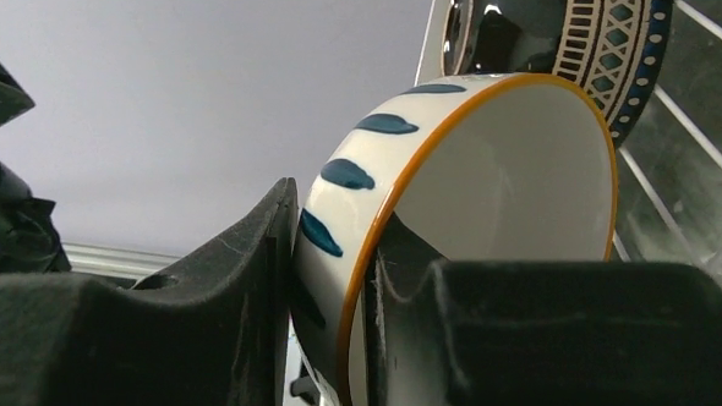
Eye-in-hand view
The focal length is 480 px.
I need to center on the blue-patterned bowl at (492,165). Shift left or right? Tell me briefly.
right

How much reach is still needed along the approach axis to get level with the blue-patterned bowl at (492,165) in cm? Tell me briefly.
Around 1.4 centimetres to go.

